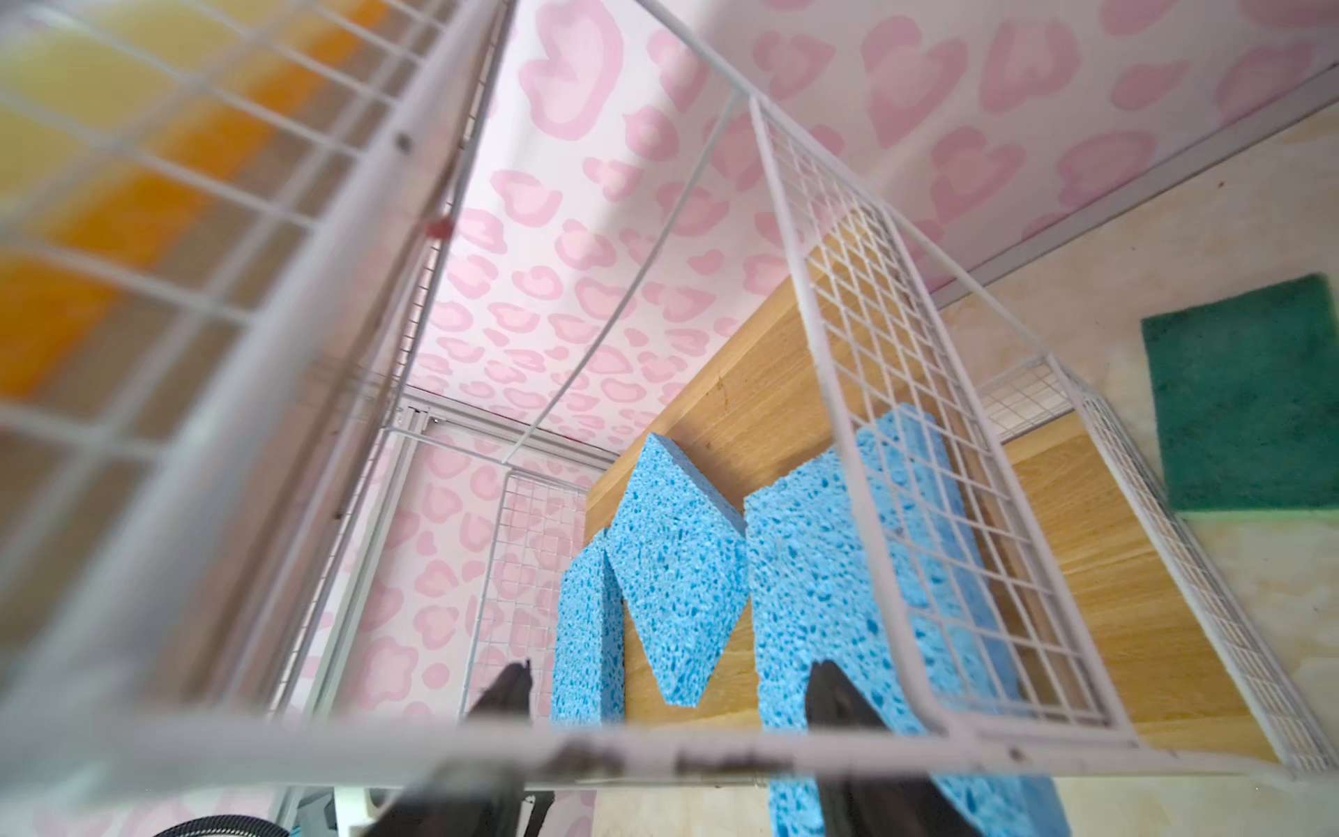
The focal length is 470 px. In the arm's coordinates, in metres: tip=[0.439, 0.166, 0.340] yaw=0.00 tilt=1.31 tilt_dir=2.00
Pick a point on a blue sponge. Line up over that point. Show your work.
Blue sponge: pixel (676, 533)
Going straight down, the gripper lands at: (1209, 744)
Gap right in the picture ≈ -0.095 m
Gap up in the picture ≈ 0.079 m
Picture right, in the arm's axes = (cos(yaw), sin(yaw)) = (cos(0.00), sin(0.00)) = (1.000, 0.000)
Picture up, in the arm's axes = (-sin(yaw), cos(yaw)) = (0.000, 1.000)
Move = gap right · picture right + gap up · picture up = -0.095 · (1.000, 0.000) + 0.079 · (0.000, 1.000) = (-0.095, 0.079) m
New position = tip + move = (0.439, 0.166) + (-0.095, 0.079) = (0.344, 0.245) m
Length of the move = √((-0.095)² + 0.079²) = 0.124 m
Lined up already (within 0.02 m)? 0.124 ≥ 0.02, so no
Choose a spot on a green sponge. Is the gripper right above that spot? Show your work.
Green sponge: pixel (1215, 341)
Going straight down, the gripper lands at: (1209, 744)
Gap right in the picture ≈ 0.095 m
Gap up in the picture ≈ 0.179 m
Picture right, in the arm's axes = (cos(yaw), sin(yaw)) = (cos(0.00), sin(0.00)) = (1.000, 0.000)
Picture up, in the arm's axes = (-sin(yaw), cos(yaw)) = (0.000, 1.000)
Move = gap right · picture right + gap up · picture up = 0.095 · (1.000, 0.000) + 0.179 · (0.000, 1.000) = (0.095, 0.179) m
New position = tip + move = (0.439, 0.166) + (0.095, 0.179) = (0.534, 0.345) m
Length of the move = √(0.095² + 0.179²) = 0.203 m
Lined up (within 0.02 m)? 0.203 ≥ 0.02, so no
